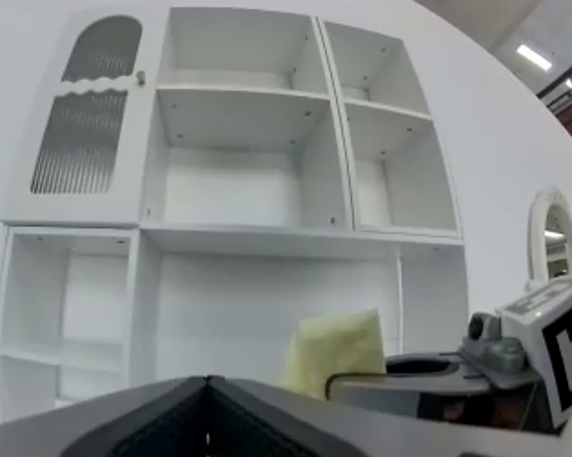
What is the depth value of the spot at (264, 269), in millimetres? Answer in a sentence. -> The distance between the lens and the spot at (264, 269) is 759 millimetres.
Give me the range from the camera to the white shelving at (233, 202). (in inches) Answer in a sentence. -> From the viewpoint of this photo, the white shelving at (233, 202) is 30 inches away.
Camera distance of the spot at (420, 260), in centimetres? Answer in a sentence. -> Seen from the camera, the spot at (420, 260) lies at a depth of 77 centimetres.
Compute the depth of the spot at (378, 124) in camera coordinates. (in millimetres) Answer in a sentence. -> Seen from the camera, the spot at (378, 124) lies at a depth of 721 millimetres.
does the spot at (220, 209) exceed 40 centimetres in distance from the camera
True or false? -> True.
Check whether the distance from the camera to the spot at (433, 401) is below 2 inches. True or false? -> False.
